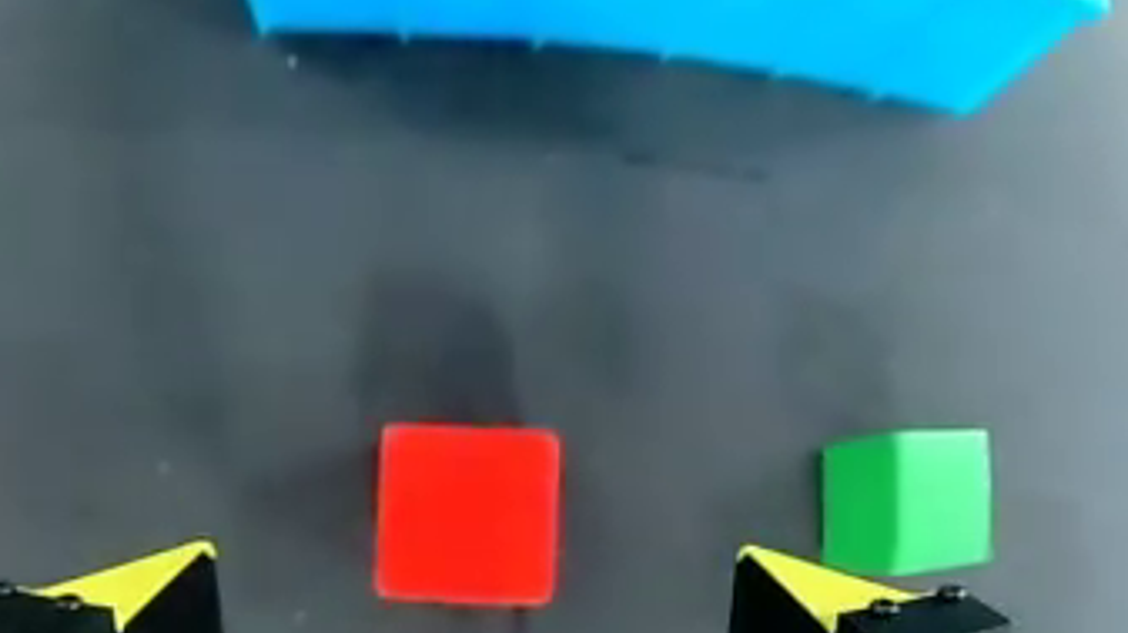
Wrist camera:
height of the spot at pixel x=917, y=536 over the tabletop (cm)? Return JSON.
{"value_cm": 2.8}
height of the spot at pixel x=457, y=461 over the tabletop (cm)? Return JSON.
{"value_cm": 2.8}
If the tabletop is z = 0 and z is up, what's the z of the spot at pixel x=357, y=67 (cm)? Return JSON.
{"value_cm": 0.0}
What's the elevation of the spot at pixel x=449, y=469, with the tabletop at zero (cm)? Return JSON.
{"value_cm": 2.8}
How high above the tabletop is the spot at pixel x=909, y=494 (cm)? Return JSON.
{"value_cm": 2.8}
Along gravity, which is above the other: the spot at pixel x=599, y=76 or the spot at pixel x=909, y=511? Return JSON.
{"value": "spot at pixel x=909, y=511"}
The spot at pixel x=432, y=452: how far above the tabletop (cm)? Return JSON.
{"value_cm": 2.8}
